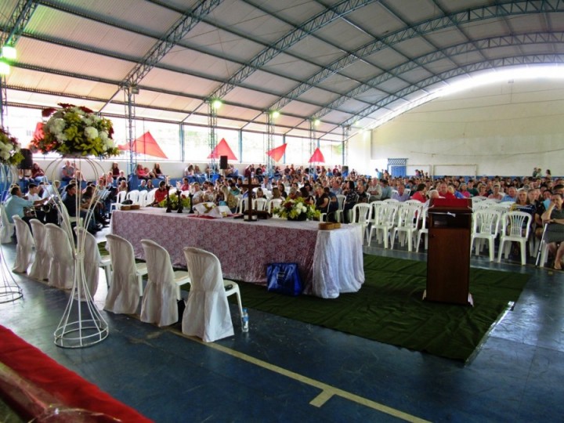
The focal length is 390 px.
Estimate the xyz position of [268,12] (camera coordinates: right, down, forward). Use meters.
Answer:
(-0.45, -6.50, 12.59)

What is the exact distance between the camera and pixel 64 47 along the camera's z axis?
11.6m

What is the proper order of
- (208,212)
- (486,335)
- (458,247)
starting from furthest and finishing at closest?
(208,212)
(458,247)
(486,335)

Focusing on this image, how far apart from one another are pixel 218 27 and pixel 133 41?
9.07 ft

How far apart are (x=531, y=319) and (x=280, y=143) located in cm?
2168

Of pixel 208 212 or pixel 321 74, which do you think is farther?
pixel 321 74

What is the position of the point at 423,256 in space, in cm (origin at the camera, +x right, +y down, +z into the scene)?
(245, 78, 670)

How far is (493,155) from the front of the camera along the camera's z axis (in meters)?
21.9

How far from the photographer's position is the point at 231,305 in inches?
172

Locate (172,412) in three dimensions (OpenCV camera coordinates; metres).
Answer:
(-0.68, 1.25, 2.41)

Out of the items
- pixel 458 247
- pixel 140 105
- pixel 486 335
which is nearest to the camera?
pixel 486 335

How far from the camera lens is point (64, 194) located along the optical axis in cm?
1012

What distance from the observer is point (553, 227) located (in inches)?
226

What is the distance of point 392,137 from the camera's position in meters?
26.7

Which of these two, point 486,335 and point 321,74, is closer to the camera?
point 486,335

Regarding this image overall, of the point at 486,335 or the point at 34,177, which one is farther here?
the point at 34,177

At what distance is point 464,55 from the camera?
19.4 metres

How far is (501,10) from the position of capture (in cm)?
1384

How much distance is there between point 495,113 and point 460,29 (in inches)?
304

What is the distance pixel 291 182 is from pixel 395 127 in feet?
50.0

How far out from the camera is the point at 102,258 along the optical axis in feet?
15.9

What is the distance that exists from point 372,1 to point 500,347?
40.1 ft

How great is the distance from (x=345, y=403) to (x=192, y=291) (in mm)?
1729
